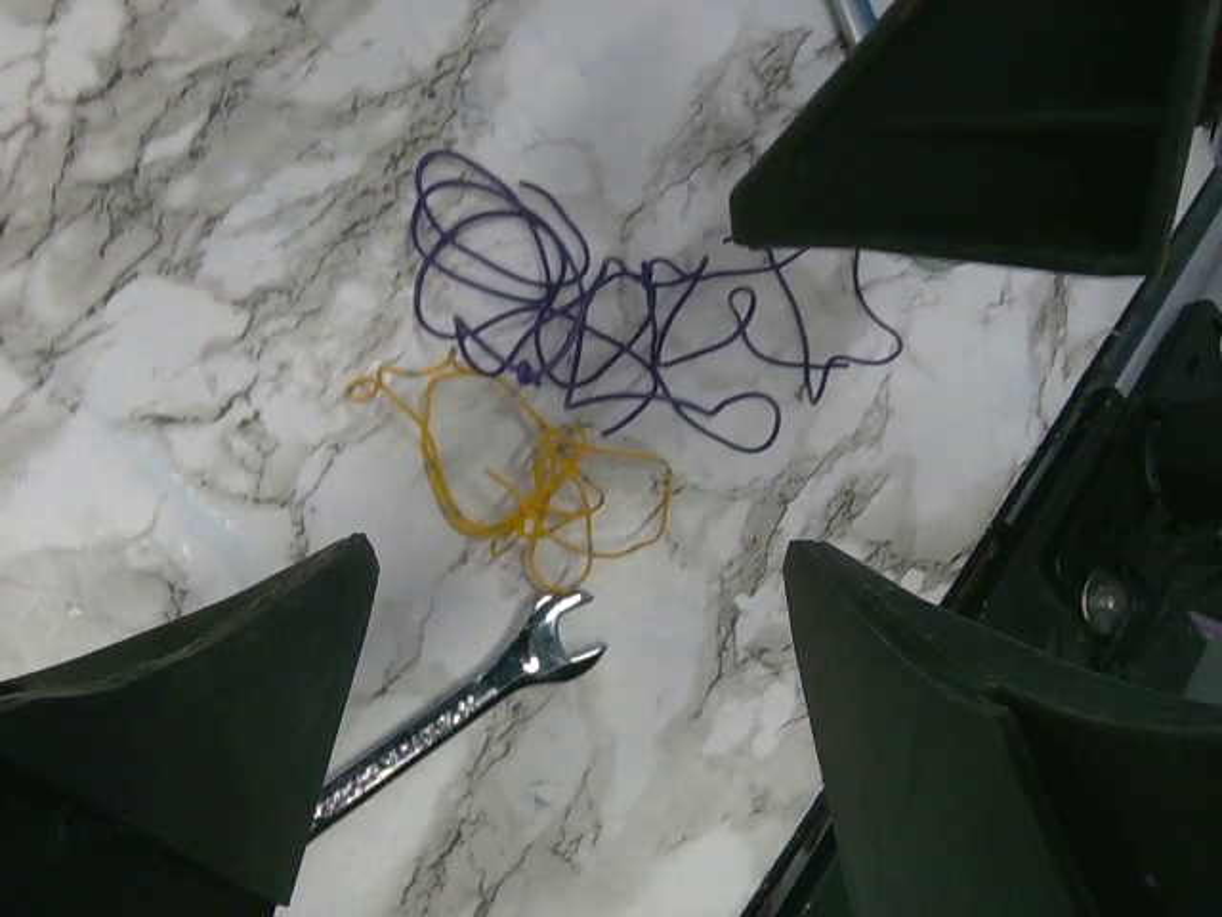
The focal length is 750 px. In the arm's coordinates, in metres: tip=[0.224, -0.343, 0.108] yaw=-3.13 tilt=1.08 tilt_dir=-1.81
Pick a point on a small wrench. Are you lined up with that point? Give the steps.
Small wrench: pixel (531, 658)
Where the gripper would land if lowered straight down: (475, 570)
Offset right in the image: about 0.017 m
Offset up in the image: about -0.027 m
Image right, in the arm's axes = (cos(yaw), sin(yaw)) = (cos(-3.13), sin(-3.13)) = (-1.000, -0.012)
Image up, in the arm's axes = (-sin(yaw), cos(yaw)) = (0.012, -1.000)
Move = offset right * image right + offset up * image up = 0.017 * (-1.000, -0.012) + (-0.027) * (0.012, -1.000) = (-0.017, 0.027) m
Goal = tip + move = (0.224, -0.343) + (-0.017, 0.027) = (0.207, -0.316) m
Length of the move = sqrt((-0.017)^2 + 0.027^2) = 0.032 m
Lined up (within 0.02 m)? 0.032 >= 0.02, so no
